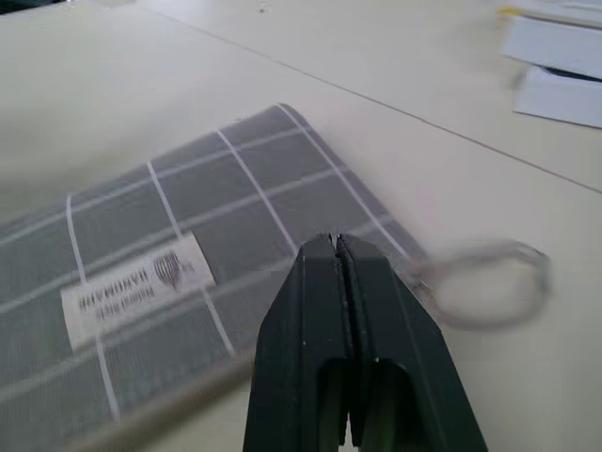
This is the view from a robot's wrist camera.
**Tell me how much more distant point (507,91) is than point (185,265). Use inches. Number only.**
5.0

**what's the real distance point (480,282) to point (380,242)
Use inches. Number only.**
1.8

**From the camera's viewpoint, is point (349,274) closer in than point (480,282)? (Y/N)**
Y

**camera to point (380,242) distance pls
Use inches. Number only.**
5.8

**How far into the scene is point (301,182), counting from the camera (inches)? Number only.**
6.7

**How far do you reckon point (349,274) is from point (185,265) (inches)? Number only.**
3.4

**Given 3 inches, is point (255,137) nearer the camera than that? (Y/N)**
N

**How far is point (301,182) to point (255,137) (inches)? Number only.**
1.6

